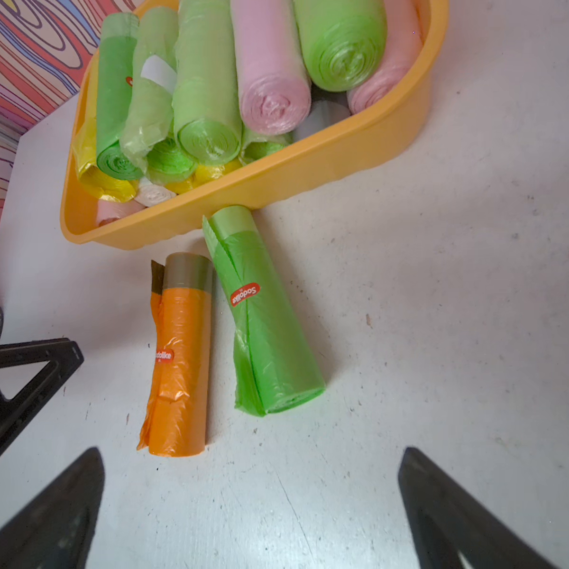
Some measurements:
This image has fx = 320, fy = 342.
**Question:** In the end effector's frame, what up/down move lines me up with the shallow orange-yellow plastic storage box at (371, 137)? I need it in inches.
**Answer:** up: 3.0 inches

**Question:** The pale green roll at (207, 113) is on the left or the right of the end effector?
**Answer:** left

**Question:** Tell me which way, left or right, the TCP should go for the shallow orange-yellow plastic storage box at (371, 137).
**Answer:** right

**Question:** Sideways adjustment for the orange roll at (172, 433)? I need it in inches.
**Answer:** left: 2.3 inches

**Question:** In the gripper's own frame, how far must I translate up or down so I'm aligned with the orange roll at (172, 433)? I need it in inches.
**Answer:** down: 4.4 inches

